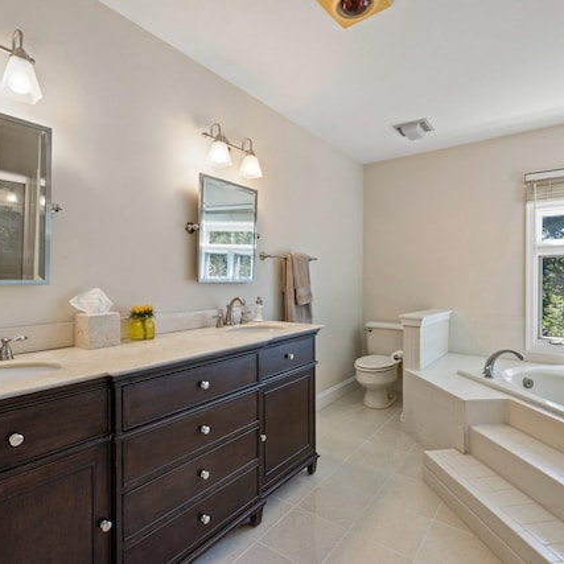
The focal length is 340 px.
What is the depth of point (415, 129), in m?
2.764
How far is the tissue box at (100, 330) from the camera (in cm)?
139.6
